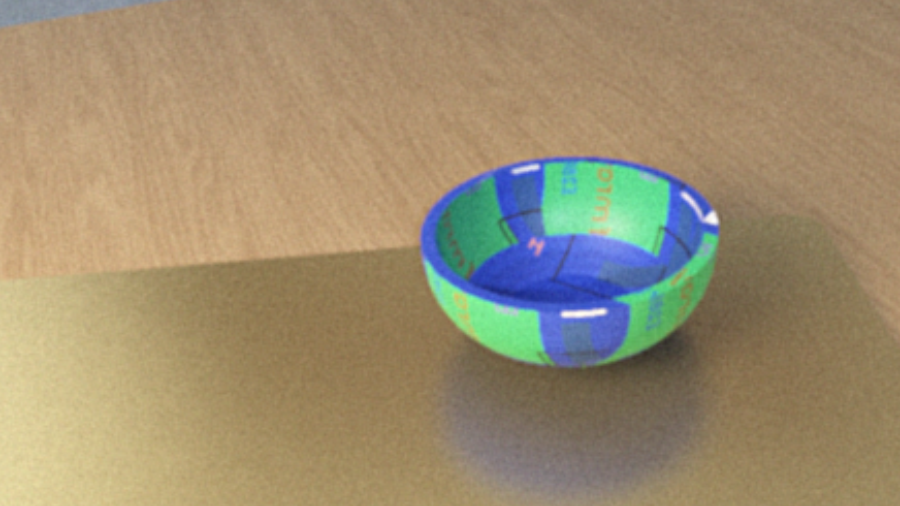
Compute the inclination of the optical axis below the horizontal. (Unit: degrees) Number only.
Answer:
32
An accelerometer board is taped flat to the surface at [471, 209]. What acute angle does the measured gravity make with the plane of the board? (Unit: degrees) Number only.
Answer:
7
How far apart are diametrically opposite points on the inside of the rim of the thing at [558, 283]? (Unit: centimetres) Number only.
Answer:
9.0
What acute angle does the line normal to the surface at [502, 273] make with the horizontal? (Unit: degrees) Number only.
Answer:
50
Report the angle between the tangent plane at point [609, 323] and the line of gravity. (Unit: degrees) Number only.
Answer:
4
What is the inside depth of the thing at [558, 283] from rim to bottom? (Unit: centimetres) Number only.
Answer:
3.7
